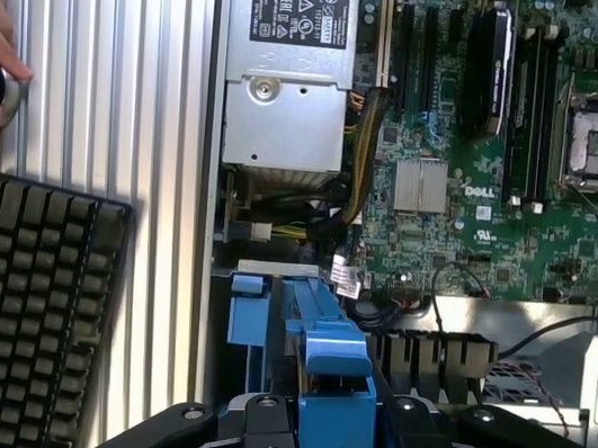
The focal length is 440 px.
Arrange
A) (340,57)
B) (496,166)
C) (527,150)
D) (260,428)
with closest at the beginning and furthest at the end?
(260,428)
(340,57)
(527,150)
(496,166)

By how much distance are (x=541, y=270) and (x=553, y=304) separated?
0.04 metres

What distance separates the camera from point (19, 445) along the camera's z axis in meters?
0.36

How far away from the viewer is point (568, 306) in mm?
404

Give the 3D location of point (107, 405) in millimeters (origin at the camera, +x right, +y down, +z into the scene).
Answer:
(-178, 169, 402)

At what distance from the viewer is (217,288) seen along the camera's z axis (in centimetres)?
25.0

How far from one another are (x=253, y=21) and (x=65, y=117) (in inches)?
9.75

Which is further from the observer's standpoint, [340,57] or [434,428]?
[340,57]

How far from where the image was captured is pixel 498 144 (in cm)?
39.0

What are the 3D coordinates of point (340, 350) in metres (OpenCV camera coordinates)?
(0.011, 0.035, 0.121)

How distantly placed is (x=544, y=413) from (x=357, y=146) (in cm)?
23.1

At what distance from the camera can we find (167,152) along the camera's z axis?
0.40 metres

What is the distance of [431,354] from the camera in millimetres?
312

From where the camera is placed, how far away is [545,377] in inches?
13.69

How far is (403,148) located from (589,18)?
200 mm

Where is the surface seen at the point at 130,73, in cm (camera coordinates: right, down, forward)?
(-15.1, -13.5, 39.6)

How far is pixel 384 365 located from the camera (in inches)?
12.29

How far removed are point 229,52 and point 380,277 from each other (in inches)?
9.15

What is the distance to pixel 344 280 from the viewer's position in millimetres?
321

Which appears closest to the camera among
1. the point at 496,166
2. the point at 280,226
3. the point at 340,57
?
the point at 340,57

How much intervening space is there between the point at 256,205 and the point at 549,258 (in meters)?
0.27

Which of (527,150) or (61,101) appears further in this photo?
(61,101)
